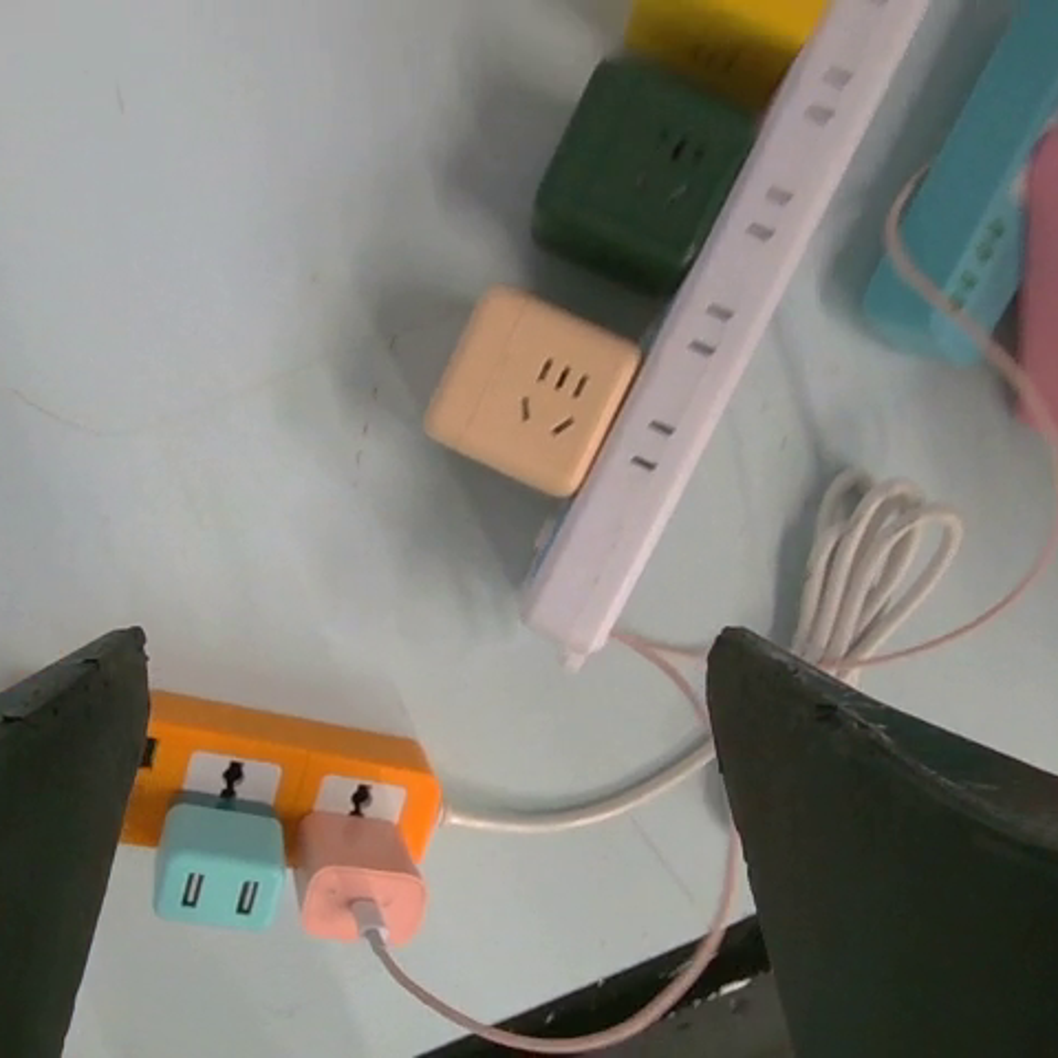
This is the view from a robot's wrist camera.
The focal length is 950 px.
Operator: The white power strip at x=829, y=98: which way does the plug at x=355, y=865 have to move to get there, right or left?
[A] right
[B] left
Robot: A
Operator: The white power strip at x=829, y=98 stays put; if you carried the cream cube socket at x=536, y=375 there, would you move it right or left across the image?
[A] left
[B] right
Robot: B
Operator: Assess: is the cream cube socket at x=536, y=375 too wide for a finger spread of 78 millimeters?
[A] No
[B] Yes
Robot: A
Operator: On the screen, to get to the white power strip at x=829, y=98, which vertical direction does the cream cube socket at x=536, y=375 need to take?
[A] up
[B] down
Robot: A
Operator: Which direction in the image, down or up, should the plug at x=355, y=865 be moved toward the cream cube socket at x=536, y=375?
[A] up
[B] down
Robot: A
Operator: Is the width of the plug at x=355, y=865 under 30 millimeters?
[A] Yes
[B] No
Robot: B
